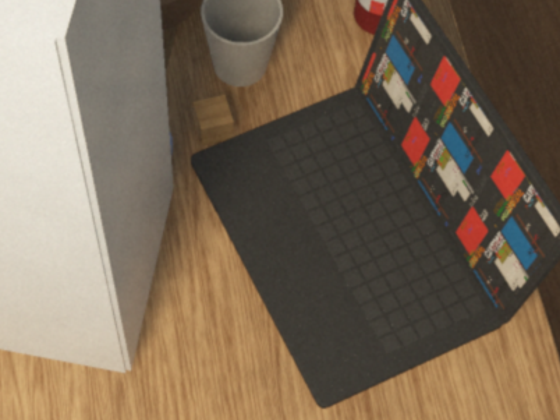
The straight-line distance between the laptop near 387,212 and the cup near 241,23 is 26.7 centimetres.
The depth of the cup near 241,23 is 132.3 centimetres.
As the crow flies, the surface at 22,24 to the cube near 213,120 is 61.2 centimetres.
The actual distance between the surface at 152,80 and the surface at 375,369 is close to 37.6 centimetres.
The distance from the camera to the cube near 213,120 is 126.7 centimetres.
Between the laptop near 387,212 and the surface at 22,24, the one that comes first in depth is the surface at 22,24.
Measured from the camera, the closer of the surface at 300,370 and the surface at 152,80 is the surface at 152,80.
